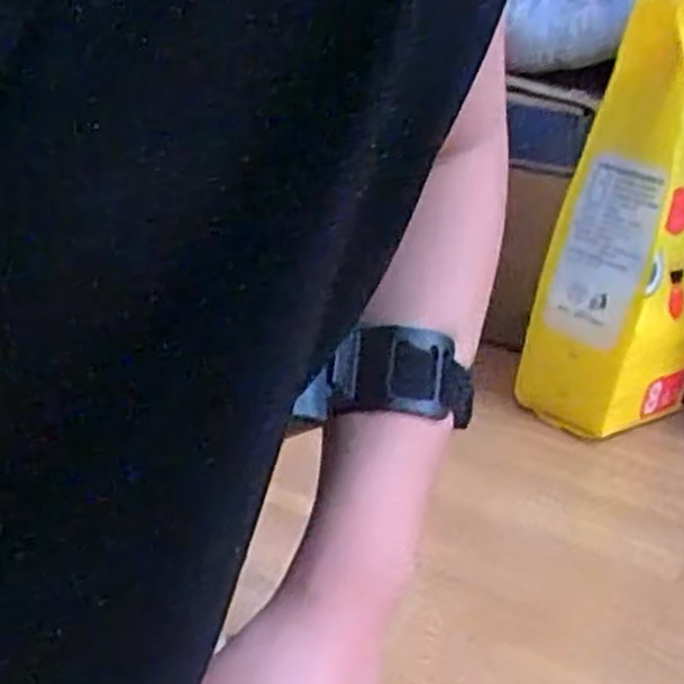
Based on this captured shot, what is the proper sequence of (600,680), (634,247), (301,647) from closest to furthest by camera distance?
(301,647) → (600,680) → (634,247)

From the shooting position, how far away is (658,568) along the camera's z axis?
62.1 centimetres

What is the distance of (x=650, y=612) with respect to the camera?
569 mm

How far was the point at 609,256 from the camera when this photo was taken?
0.751 m

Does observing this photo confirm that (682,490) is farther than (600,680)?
Yes

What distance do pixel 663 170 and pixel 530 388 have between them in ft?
0.763

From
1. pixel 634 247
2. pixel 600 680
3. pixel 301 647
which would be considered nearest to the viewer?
pixel 301 647

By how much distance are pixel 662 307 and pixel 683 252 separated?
6.2cm

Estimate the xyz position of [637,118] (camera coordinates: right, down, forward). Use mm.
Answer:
(248, -188, 734)

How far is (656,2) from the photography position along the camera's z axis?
0.710m

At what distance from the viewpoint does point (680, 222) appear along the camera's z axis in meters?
0.748

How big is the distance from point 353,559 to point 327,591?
0.015 meters

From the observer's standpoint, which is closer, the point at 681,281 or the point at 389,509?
the point at 389,509

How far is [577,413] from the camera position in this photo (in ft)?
2.567

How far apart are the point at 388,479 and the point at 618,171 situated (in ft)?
1.642

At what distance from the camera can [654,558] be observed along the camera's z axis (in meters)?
0.632

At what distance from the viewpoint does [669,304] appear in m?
0.784

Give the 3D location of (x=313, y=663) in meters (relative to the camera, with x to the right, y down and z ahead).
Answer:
(-0.011, 0.120, 0.323)

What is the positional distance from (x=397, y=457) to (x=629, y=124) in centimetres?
50.0

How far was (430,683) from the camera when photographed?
47.4 centimetres

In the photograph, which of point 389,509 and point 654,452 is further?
point 654,452

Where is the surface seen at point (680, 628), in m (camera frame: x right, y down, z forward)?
(0.222, 0.188, 0.551)

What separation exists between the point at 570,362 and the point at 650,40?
0.275 m
